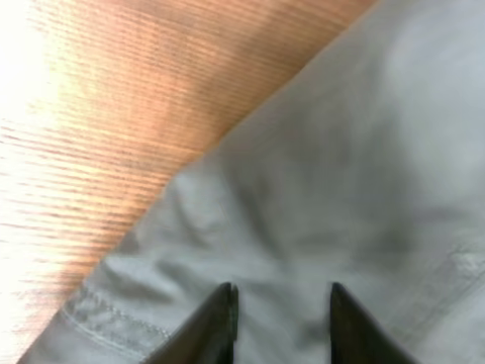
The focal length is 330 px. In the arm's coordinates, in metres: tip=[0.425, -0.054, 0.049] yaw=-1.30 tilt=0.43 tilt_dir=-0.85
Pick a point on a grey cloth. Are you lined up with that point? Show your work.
Grey cloth: pixel (406, 183)
Spot straight below the gripper: (235, 228)
Error right in the picture ≈ 0.095 m
Error up in the picture ≈ 0.010 m
Picture right, in the arm's axes = (cos(yaw), sin(yaw)) = (cos(-1.30), sin(-1.30)) = (0.267, -0.964)
Picture up, in the arm's axes = (-sin(yaw), cos(yaw)) = (0.964, 0.267)
Move = error right × picture right + error up × picture up = 0.095 × (0.267, -0.964) + 0.010 × (0.964, 0.267) = (0.035, -0.089) m
Goal = tip + move = (0.425, -0.054) + (0.035, -0.089) = (0.460, -0.143) m
Length of the move = √(0.035² + (-0.089)²) = 0.096 m
Lined up (within 0.02 m)? 0.096 ≥ 0.02, so no
